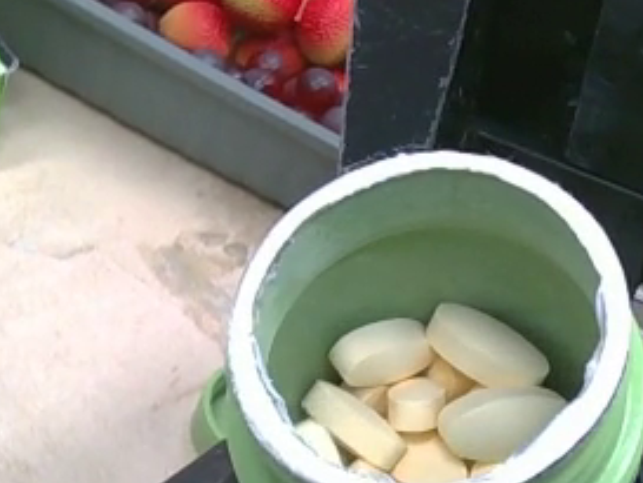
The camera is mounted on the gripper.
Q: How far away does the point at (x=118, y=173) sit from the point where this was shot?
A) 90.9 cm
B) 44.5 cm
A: B
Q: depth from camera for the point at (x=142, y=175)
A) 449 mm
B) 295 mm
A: A
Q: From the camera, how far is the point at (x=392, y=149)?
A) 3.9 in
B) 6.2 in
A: B
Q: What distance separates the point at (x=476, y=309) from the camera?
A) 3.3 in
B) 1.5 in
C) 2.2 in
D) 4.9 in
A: D
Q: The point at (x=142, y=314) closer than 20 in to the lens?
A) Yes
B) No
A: A
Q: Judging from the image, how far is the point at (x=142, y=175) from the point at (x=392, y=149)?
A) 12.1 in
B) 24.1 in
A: A
